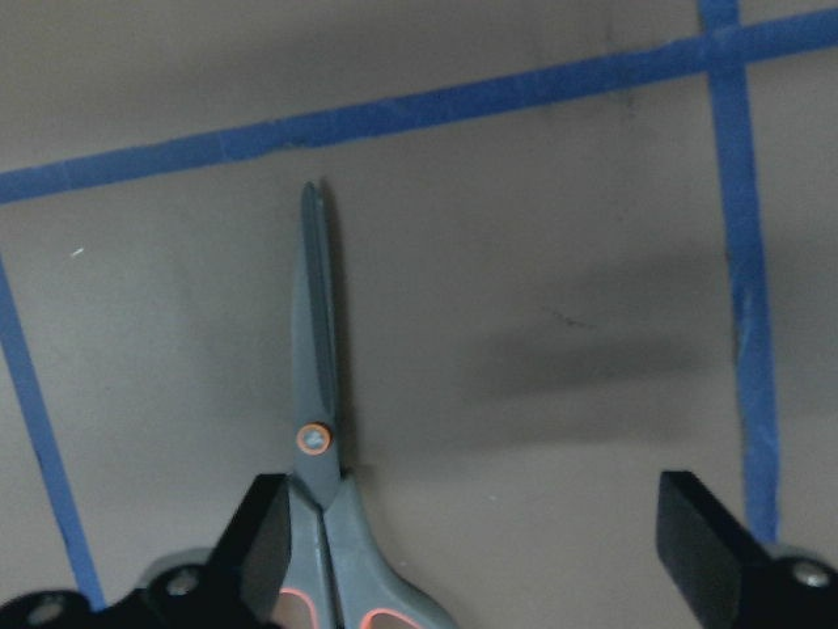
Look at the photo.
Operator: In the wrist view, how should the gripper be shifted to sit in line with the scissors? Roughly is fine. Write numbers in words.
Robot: left thirty-nine millimetres; down thirty-three millimetres
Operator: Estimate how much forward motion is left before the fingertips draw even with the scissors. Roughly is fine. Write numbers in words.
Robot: thirty-eight millimetres
